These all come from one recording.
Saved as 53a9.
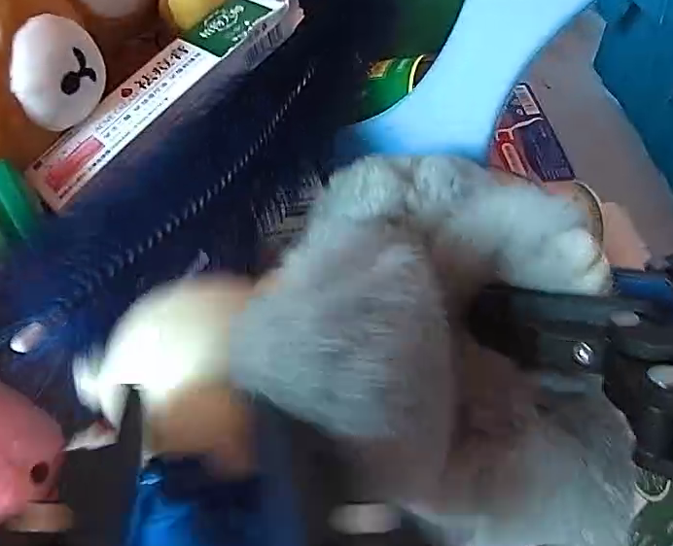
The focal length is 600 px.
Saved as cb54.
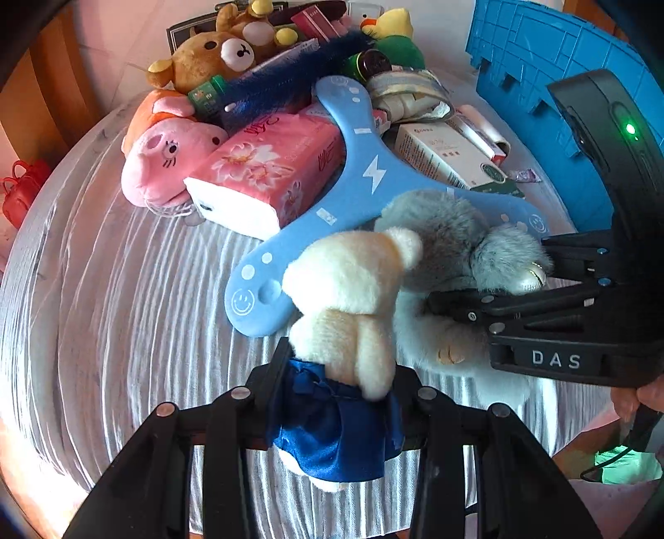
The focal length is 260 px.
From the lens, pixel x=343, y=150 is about 216 mm away.
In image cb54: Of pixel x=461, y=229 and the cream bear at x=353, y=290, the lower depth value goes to the cream bear at x=353, y=290.
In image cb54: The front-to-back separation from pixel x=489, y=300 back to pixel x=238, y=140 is 66 mm.
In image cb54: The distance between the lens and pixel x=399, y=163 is 178 mm.
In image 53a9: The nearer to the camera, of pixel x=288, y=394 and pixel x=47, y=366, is pixel x=288, y=394.
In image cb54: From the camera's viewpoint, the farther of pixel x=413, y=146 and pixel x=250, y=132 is pixel x=413, y=146.
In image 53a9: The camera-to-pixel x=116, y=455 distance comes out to 92 mm.
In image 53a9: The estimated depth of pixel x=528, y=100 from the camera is 366 mm.
